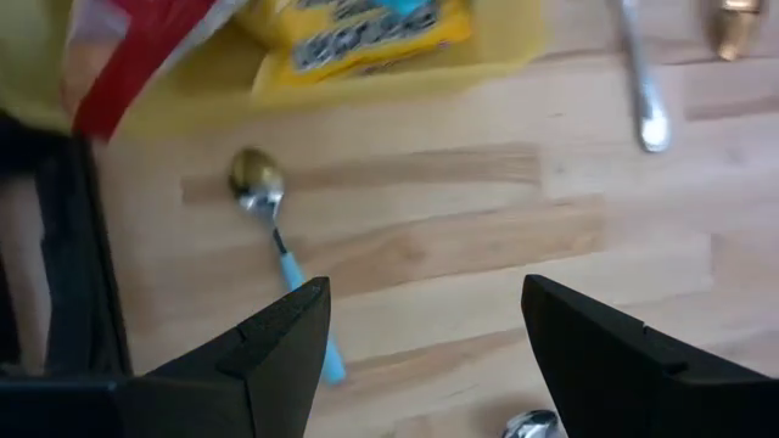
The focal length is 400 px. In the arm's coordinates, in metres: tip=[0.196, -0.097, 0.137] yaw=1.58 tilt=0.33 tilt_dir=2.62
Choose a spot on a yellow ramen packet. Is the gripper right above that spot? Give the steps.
Yellow ramen packet: pixel (385, 37)
Where the gripper would land: (369, 238)
Gap right in the picture ≈ 0.007 m
Gap up in the picture ≈ 0.117 m
Picture right, in the arm's axes = (cos(yaw), sin(yaw)) = (cos(1.58), sin(1.58)) = (-0.009, 1.000)
Picture up, in the arm's axes = (-sin(yaw), cos(yaw)) = (-1.000, -0.009)
Move = gap right × picture right + gap up × picture up = 0.007 × (-0.009, 1.000) + 0.117 × (-1.000, -0.009) = (-0.117, 0.006) m
New position = tip + move = (0.196, -0.097) + (-0.117, 0.006) = (0.079, -0.091) m
Length of the move = √((-0.117)² + 0.006²) = 0.117 m
Lined up (within 0.02 m)? 0.117 ≥ 0.02, so no
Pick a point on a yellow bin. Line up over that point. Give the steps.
Yellow bin: pixel (212, 93)
Where the gripper would land: (369, 238)
Gap right in the picture ≈ -0.094 m
Gap up in the picture ≈ 0.091 m
Picture right, in the arm's axes = (cos(yaw), sin(yaw)) = (cos(1.58), sin(1.58)) = (-0.009, 1.000)
Picture up, in the arm's axes = (-sin(yaw), cos(yaw)) = (-1.000, -0.009)
Move = gap right × picture right + gap up × picture up = -0.094 × (-0.009, 1.000) + 0.091 × (-1.000, -0.009) = (-0.090, -0.095) m
New position = tip + move = (0.196, -0.097) + (-0.090, -0.095) = (0.106, -0.192) m
Length of the move = √((-0.090)² + (-0.095)²) = 0.131 m
Already lined up (within 0.02 m)? 0.131 ≥ 0.02, so no
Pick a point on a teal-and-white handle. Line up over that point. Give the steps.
Teal-and-white handle: pixel (334, 371)
Where the gripper would land: (369, 238)
Gap right in the picture ≈ -0.024 m
Gap up in the picture ≈ -0.085 m
Picture right, in the arm's axes = (cos(yaw), sin(yaw)) = (cos(1.58), sin(1.58)) = (-0.009, 1.000)
Picture up, in the arm's axes = (-sin(yaw), cos(yaw)) = (-1.000, -0.009)
Move = gap right × picture right + gap up × picture up = -0.024 × (-0.009, 1.000) + (-0.085) × (-1.000, -0.009) = (0.085, -0.023) m
New position = tip + move = (0.196, -0.097) + (0.085, -0.023) = (0.281, -0.120) m
Length of the move = √(0.085² + (-0.023)²) = 0.088 m
Already lined up (within 0.02 m)? 0.088 ≥ 0.02, so no
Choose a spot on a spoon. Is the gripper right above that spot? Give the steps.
Spoon: pixel (256, 172)
Where the gripper would land: (369, 238)
Gap right in the picture ≈ -0.070 m
Gap up in the picture ≈ 0.043 m
Picture right, in the arm's axes = (cos(yaw), sin(yaw)) = (cos(1.58), sin(1.58)) = (-0.009, 1.000)
Picture up, in the arm's axes = (-sin(yaw), cos(yaw)) = (-1.000, -0.009)
Move = gap right × picture right + gap up × picture up = -0.070 × (-0.009, 1.000) + 0.043 × (-1.000, -0.009) = (-0.042, -0.070) m
New position = tip + move = (0.196, -0.097) + (-0.042, -0.070) = (0.154, -0.167) m
Length of the move = √((-0.042)² + (-0.070)²) = 0.082 m
Lined up (within 0.02 m)? 0.082 ≥ 0.02, so no
